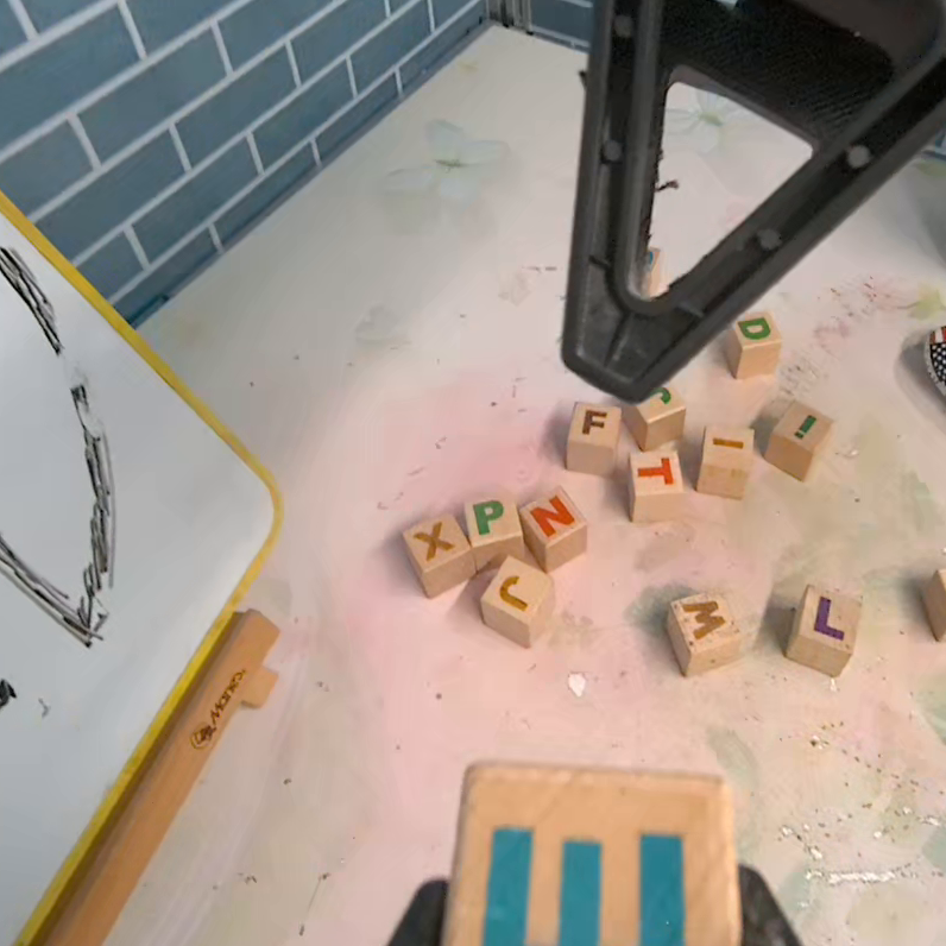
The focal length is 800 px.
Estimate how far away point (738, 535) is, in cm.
47.6
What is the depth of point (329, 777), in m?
0.394
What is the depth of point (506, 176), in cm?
66.2
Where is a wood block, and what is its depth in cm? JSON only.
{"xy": [592, 900], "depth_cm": 8.1}
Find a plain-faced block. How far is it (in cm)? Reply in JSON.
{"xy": [521, 588], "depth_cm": 41.8}
